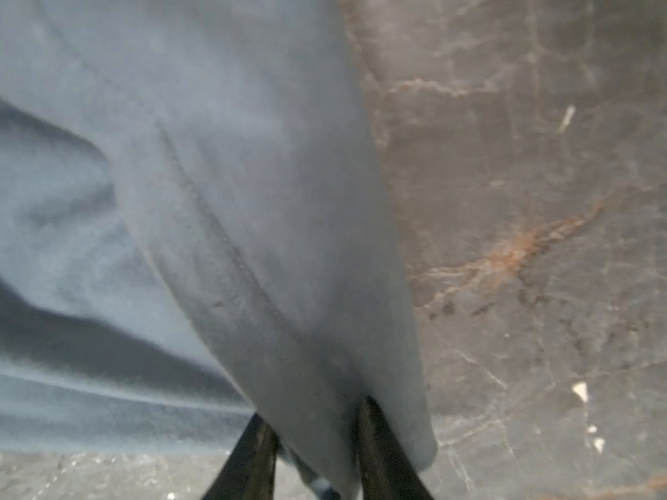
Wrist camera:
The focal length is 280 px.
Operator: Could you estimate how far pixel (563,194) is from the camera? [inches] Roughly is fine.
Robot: 3 inches
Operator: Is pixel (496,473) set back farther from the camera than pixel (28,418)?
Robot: yes
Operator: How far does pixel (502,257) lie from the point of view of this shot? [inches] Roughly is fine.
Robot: 4 inches
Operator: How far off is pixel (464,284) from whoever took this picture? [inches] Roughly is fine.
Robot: 4 inches
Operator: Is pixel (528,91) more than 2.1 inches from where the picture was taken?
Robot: yes
